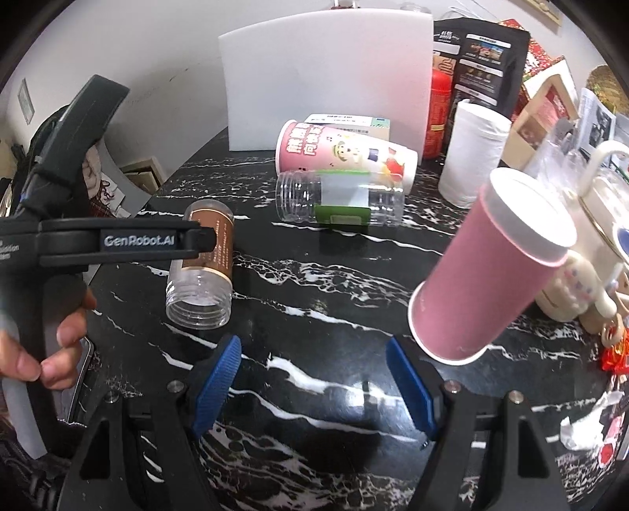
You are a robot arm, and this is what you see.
How far off is the point at (326, 444) from whoever took this picture? Roughly is fine.
Roughly 15 cm from the viewpoint.
Need depth of the point at (335, 307) from the camera. Roughly is fine.
21 cm from the camera.
Which object, the pink cup at (491, 267) or the white board at (326, 79), has more distance to the camera?
The white board is further.
Depth estimate for the brown-label jar at (203, 271), please. Roughly is fine.
Close to 18 cm.
how far is it the white board at (326, 79) to the point at (326, 444)
Roughly is fine.
Roughly 43 cm in a straight line.
Can you tell me which is farther away, the point at (385, 460) or the point at (162, 412)?
It would be the point at (385, 460).
Find the depth of the point at (254, 456). Roughly is fine.
The point at (254, 456) sits about 14 cm away.
In the actual world, the pink cup at (491, 267) is how far from the point at (335, 307)? Roughly is fine.
I'd say 14 cm.
